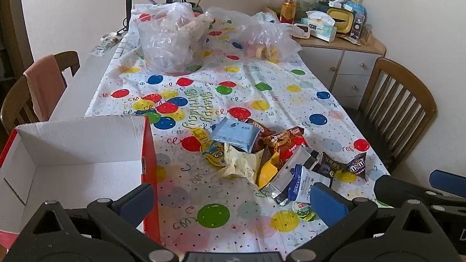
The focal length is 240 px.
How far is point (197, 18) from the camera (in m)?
0.63
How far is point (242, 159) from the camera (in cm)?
40.1
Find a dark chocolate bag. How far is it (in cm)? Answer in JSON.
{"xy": [356, 165], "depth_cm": 43.3}
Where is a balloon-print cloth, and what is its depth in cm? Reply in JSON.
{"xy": [267, 92], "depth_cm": 64.4}
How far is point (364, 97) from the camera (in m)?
1.17
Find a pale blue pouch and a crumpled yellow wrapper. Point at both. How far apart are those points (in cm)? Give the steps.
Pale blue pouch: at (235, 135), depth: about 43.0 cm
Crumpled yellow wrapper: at (240, 163), depth: about 40.1 cm
Offset across the image: about 4.7 cm
Depth offset = 43.0 - 40.1 = 2.9 cm
Distance = sqrt(offset across the image^2 + depth offset^2) = sqrt(4.7^2 + 2.9^2) = 5.5 cm
